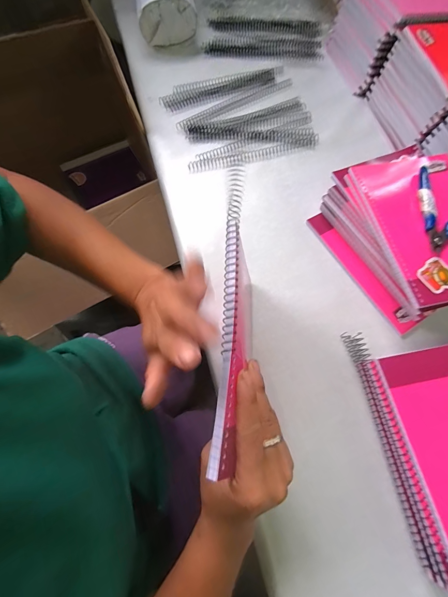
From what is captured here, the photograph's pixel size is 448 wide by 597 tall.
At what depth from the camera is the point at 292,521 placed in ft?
1.065

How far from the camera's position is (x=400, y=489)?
0.330 metres

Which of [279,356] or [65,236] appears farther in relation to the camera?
[279,356]

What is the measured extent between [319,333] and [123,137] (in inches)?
30.18

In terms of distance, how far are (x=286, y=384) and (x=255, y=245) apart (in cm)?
18.6

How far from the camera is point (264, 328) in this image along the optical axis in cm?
38.3

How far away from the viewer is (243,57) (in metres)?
0.542

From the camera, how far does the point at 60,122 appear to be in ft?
2.191

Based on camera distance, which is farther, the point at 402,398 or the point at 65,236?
the point at 402,398

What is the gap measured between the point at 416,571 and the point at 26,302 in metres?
0.663

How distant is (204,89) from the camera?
0.499m

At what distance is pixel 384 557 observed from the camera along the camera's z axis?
314 mm

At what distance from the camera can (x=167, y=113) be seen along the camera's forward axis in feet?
1.597

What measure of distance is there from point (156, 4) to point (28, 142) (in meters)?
0.426

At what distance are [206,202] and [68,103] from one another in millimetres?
476

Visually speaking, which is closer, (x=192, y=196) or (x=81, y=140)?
(x=192, y=196)

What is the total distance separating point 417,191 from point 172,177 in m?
0.342

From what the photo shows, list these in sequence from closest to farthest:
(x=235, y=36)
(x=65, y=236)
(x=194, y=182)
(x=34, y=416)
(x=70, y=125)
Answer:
(x=34, y=416), (x=65, y=236), (x=194, y=182), (x=235, y=36), (x=70, y=125)

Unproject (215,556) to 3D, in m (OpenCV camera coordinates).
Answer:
(-0.007, 0.197, 0.256)

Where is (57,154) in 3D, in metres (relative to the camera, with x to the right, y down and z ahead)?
(-0.432, -0.379, 0.735)

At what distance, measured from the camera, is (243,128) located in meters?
0.479

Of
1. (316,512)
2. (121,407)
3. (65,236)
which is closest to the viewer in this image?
(65,236)

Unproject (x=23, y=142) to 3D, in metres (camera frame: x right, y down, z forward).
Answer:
(-0.475, -0.375, 0.664)
